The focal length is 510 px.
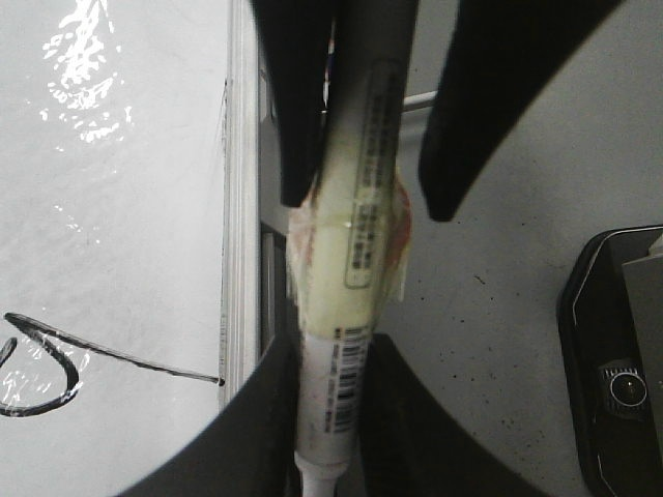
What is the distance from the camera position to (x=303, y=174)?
9.5 cm

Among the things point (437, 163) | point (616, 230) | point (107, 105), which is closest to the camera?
point (437, 163)

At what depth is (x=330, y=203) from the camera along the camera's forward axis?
0.095 m

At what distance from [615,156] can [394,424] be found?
1158 mm

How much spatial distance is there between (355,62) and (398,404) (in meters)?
0.058

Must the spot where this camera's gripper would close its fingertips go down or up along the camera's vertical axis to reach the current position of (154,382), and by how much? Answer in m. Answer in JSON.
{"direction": "down", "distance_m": 0.039}

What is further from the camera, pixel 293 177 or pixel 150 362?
pixel 150 362

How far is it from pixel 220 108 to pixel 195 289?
108mm

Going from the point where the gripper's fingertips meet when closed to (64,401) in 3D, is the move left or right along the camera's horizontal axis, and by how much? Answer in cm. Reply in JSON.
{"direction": "left", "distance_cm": 11.3}

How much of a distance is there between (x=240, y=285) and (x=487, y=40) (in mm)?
217

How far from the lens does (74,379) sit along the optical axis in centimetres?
22.2

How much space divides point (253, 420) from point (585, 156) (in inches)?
45.69

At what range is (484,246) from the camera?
1093mm

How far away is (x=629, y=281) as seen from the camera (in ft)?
2.614

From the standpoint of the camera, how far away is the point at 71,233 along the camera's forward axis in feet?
0.778

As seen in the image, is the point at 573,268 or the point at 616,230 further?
the point at 573,268

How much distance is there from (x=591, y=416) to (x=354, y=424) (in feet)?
2.857

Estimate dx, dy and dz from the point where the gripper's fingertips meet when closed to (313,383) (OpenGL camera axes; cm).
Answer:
(-0.3, 0.1, 1.2)

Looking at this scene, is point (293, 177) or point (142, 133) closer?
point (293, 177)

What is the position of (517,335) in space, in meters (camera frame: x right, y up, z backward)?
(0.368, -0.215, -1.020)

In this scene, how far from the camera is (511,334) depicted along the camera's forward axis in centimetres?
102.4

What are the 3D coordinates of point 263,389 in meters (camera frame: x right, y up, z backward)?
(-0.012, -0.028, -0.087)

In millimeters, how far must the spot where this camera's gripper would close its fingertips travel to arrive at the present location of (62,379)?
157

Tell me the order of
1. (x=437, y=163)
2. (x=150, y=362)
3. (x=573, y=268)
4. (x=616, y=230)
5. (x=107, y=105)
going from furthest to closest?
(x=573, y=268), (x=616, y=230), (x=107, y=105), (x=150, y=362), (x=437, y=163)

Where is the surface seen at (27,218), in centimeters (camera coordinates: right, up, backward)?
(-13.5, 0.4, -22.9)

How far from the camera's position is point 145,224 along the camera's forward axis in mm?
257

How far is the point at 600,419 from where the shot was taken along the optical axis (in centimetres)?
81.9
